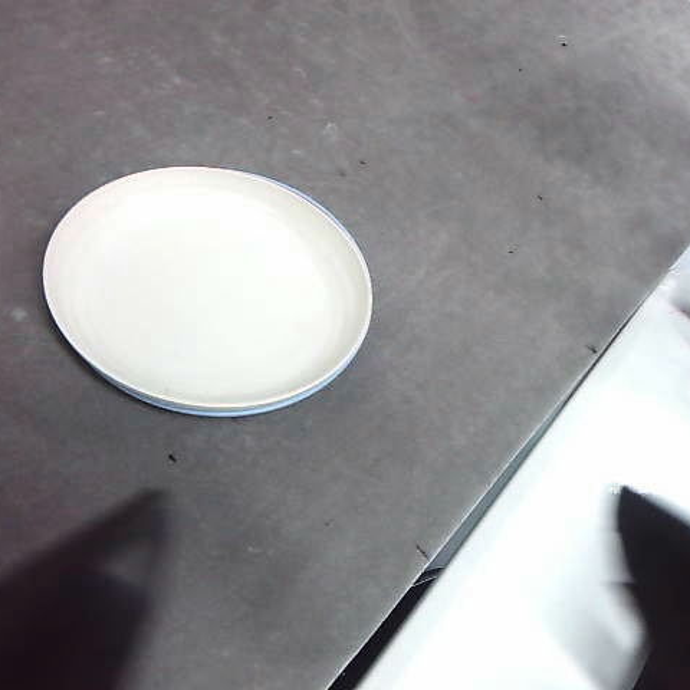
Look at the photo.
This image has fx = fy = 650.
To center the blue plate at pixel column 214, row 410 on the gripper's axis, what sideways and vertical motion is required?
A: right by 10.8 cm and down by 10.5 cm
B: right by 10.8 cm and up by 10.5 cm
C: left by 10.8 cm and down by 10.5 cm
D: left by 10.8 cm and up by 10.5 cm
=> C: left by 10.8 cm and down by 10.5 cm
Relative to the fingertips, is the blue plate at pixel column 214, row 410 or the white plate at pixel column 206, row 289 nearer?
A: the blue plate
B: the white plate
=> A: the blue plate
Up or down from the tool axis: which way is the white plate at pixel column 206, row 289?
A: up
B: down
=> B: down
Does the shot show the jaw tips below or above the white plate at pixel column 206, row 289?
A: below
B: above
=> A: below
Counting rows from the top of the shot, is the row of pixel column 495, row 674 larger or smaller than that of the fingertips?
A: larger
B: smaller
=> A: larger
